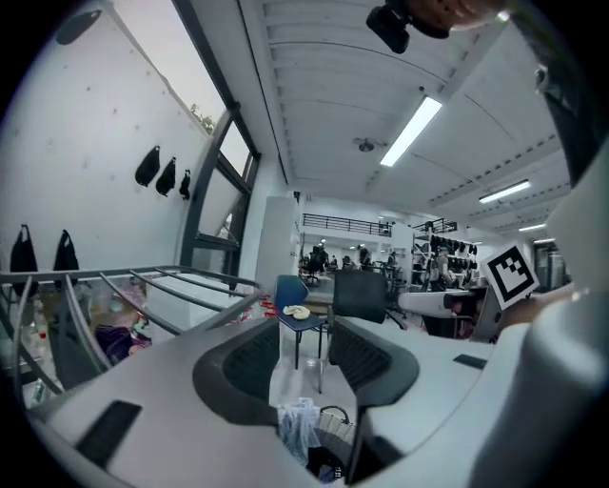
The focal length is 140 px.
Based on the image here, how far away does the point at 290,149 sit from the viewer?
2.232 meters

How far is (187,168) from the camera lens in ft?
2.839

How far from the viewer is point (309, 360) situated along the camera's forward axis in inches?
47.29

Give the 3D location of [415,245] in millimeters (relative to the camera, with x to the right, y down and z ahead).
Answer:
(2680, -1, 3031)

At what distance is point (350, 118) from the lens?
1457mm

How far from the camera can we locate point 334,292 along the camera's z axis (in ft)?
3.997

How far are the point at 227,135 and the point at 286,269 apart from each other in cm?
176.6

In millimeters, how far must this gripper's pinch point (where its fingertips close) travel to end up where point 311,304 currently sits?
2758

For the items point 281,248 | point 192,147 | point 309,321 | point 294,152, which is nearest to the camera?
point 192,147

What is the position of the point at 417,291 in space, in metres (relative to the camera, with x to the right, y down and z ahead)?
(2.381, 0.977, 2.553)

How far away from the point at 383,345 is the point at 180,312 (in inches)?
25.11

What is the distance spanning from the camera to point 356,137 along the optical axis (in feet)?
5.775

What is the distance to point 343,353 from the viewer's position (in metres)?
0.082

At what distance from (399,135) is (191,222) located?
7.319ft

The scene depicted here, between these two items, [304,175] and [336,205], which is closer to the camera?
[304,175]

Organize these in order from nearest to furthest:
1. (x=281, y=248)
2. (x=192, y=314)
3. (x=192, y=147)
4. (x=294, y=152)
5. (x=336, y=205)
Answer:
(x=192, y=314), (x=192, y=147), (x=281, y=248), (x=294, y=152), (x=336, y=205)

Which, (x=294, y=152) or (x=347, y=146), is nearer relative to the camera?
(x=347, y=146)

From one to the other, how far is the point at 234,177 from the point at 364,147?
162.0cm

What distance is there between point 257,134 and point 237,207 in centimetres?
104.6

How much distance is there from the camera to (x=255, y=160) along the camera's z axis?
1.971 metres

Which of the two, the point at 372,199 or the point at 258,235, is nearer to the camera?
the point at 258,235

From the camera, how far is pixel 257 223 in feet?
6.199

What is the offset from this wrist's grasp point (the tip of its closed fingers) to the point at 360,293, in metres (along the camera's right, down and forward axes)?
(0.472, 0.367, 1.083)

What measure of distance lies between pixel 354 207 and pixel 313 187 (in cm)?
230.9

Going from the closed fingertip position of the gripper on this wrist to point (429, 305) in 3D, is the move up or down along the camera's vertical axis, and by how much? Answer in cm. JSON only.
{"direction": "down", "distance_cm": 2.4}

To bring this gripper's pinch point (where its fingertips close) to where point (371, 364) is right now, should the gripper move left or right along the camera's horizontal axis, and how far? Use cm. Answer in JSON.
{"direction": "right", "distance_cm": 2.5}

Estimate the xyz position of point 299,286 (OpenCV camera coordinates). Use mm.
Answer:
(-74, 471, 1617)
